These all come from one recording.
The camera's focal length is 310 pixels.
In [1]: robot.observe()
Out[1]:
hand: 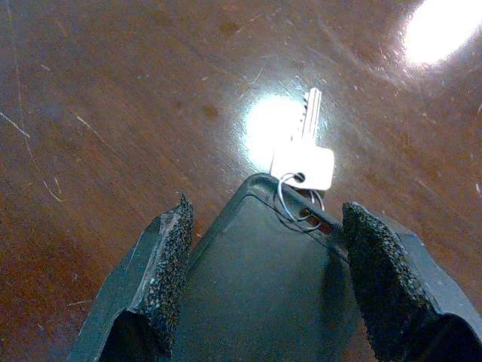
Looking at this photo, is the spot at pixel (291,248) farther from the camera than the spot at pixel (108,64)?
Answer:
No
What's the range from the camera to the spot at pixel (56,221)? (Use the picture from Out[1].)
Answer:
Approximately 12 centimeters
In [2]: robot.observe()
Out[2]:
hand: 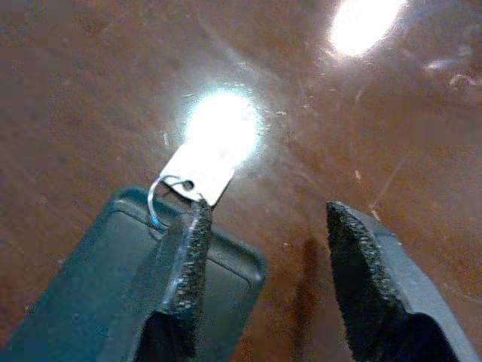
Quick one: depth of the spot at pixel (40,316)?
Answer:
Approximately 9 centimeters
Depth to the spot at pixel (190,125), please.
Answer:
Approximately 13 centimeters
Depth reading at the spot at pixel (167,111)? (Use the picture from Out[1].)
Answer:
Approximately 13 centimeters
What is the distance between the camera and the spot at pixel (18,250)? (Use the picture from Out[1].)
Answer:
Approximately 11 centimeters
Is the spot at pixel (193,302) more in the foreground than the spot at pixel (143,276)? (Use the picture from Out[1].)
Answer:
No
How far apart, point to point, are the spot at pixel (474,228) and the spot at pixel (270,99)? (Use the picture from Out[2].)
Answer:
Approximately 10 centimeters
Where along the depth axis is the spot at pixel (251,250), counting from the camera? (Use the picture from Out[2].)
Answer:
Approximately 11 centimeters
